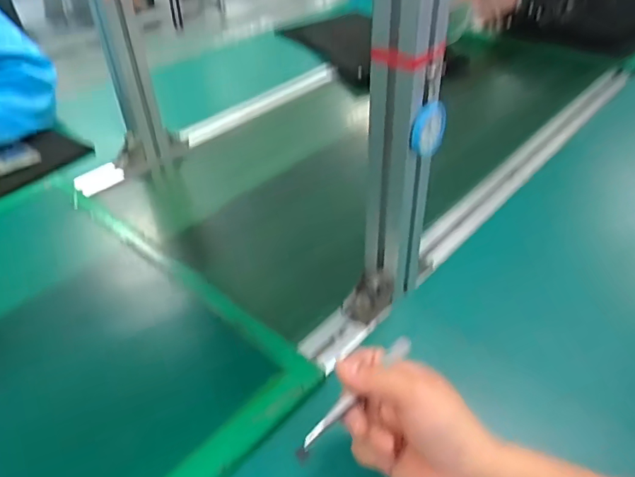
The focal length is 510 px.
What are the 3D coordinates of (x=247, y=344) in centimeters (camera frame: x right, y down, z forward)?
(-6.8, 10.2, 49.2)

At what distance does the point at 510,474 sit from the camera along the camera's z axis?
1.014ft

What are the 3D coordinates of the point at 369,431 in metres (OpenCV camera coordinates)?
(0.035, 0.128, 0.338)

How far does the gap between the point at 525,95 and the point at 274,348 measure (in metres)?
0.80

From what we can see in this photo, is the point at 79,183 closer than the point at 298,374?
No

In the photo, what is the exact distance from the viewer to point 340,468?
1.265ft

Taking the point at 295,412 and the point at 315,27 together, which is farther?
the point at 315,27

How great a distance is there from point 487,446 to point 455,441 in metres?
0.02

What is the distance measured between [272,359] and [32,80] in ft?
2.10

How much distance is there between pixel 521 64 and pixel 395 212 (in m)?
0.80

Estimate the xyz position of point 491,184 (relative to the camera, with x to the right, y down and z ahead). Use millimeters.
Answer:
(223, -70, 654)

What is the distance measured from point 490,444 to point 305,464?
0.14 meters

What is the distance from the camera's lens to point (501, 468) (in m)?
0.31

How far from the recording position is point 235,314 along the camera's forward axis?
52.1 cm

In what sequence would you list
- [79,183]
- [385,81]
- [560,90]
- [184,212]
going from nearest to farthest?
1. [385,81]
2. [79,183]
3. [184,212]
4. [560,90]

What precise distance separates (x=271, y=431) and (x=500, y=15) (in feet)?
3.49

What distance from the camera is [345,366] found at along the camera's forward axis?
1.163 feet

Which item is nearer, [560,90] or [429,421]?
[429,421]

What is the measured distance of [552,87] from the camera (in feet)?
3.19

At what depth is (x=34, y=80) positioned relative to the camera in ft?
2.63

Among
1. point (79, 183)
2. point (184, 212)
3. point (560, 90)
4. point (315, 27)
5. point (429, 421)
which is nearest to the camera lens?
point (429, 421)

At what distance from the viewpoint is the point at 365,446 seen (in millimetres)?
341

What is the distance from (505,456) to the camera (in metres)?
0.31
